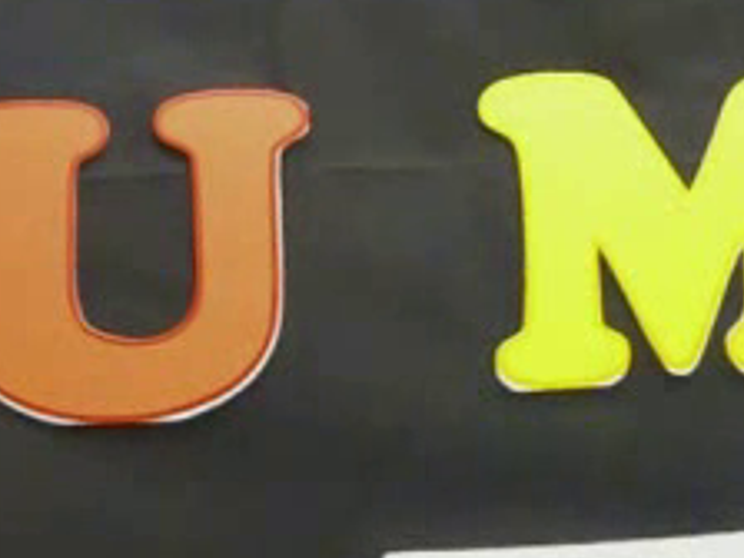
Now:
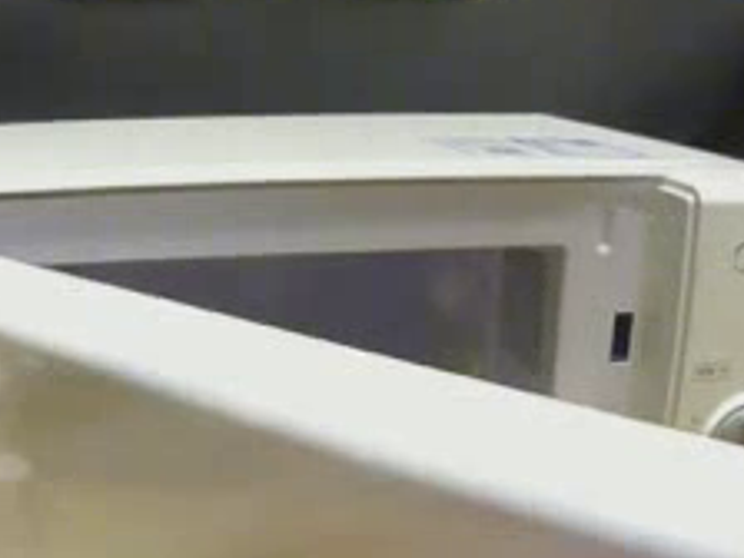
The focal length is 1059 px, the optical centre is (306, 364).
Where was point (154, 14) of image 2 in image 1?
[580, 411]
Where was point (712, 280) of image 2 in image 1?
out of view
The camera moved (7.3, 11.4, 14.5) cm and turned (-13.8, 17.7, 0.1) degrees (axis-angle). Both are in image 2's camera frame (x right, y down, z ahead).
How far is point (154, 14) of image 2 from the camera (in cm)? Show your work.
Same point in image 1: (580, 411)
Lens distortion: too large to triangulate
Depth by eye ≈ 70.0 cm
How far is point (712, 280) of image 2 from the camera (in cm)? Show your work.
Same point in image 1: out of view, so can't triangulate
Depth by eye ≈ 37.9 cm
